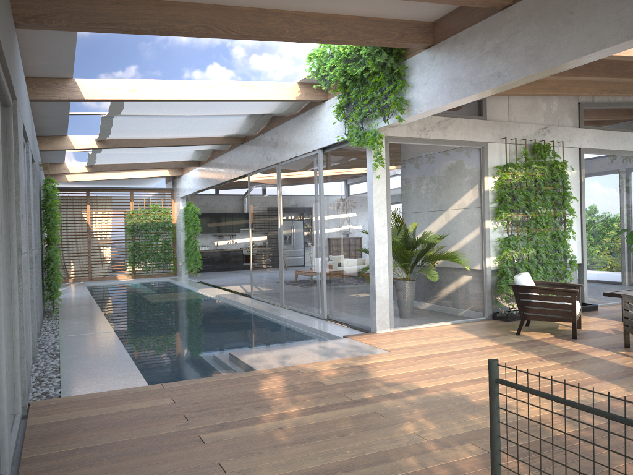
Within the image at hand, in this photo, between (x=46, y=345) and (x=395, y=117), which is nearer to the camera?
(x=395, y=117)

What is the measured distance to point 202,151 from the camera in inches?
574

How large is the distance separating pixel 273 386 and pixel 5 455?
2237mm

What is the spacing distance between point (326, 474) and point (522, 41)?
4.02m

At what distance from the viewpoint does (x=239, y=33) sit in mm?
5148

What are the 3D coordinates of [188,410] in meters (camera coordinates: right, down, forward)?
(-1.00, 1.35, 4.29)

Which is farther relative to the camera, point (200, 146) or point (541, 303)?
point (200, 146)

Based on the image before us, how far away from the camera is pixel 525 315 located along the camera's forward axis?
688 cm

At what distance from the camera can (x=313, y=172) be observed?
903cm

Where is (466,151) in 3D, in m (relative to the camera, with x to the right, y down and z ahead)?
(2.21, -1.27, 8.07)

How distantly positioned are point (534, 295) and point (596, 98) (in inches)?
173

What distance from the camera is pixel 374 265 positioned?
24.1ft

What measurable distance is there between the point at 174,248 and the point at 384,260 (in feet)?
44.0

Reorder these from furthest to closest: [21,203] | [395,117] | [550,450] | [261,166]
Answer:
[261,166] → [395,117] → [21,203] → [550,450]

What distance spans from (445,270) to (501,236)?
3.76 feet

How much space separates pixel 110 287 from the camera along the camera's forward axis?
16423mm

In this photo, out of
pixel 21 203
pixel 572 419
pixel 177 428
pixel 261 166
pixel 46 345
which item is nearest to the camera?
pixel 572 419

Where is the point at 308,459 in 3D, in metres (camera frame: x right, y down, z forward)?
(-0.05, 1.33, 3.29)

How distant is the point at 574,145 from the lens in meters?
8.96

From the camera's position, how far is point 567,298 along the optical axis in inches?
261

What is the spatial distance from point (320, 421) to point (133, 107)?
6.05 metres

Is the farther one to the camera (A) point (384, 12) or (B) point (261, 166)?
(B) point (261, 166)

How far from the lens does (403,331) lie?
24.4 feet
